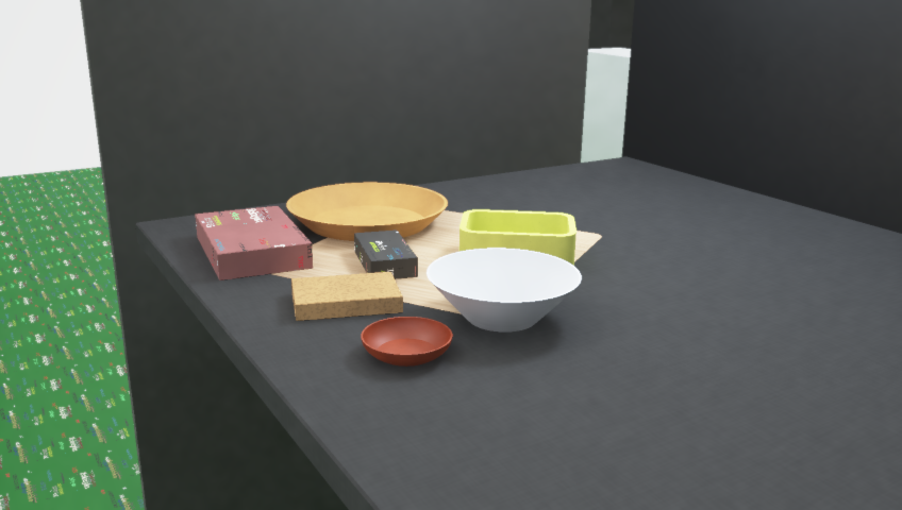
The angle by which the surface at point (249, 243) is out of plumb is 90 deg.
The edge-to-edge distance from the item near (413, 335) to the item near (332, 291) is 2.0 in.
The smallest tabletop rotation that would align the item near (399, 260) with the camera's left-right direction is 74 deg.
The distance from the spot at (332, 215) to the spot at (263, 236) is 7.7 in.
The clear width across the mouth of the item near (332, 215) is 8.0 in.
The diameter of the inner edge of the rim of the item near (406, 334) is 3.1 in.
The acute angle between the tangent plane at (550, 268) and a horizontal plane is 51 deg.
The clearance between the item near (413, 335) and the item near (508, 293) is 0.9 in.
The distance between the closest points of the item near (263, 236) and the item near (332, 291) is 2.7 in.
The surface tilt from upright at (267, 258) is 0 deg.
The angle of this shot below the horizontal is 19 deg.
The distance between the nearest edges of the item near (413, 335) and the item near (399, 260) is 5.6 in.
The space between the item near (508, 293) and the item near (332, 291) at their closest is 1.5 in.
